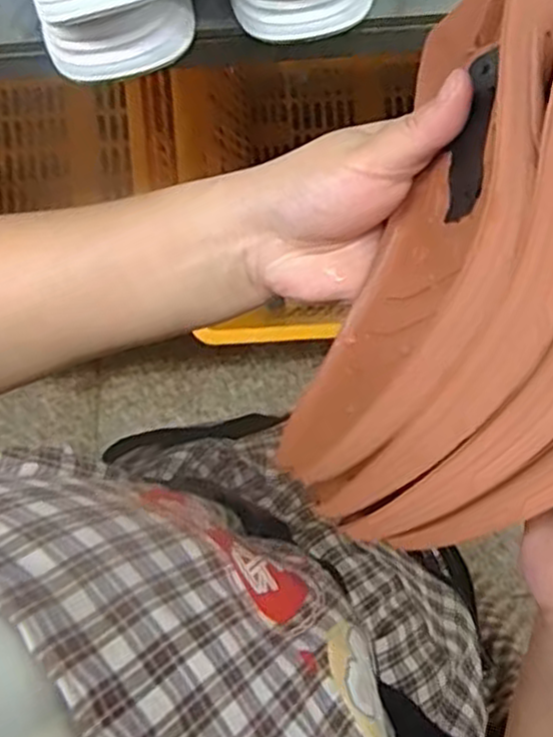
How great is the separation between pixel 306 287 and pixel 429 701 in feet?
0.718

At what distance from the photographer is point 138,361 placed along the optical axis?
1.500 metres

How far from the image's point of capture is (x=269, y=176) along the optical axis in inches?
11.89

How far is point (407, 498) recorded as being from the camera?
0.216 metres

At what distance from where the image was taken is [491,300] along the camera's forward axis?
202 mm

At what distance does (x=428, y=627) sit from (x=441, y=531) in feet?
0.679

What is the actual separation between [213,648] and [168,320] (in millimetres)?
153

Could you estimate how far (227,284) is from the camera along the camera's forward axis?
1.048 ft

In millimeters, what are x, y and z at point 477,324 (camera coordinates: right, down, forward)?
(59, -13, 203)

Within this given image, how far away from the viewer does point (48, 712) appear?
179 mm

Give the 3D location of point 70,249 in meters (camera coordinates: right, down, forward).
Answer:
(-0.081, -0.052, 0.325)

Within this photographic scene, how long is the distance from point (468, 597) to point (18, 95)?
1279 millimetres

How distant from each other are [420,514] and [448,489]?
12 millimetres

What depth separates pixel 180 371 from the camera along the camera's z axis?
4.793 feet

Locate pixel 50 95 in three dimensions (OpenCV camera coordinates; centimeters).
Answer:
(-40.1, -51.3, 141.8)

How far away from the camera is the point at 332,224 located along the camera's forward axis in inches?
11.21

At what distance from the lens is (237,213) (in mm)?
303
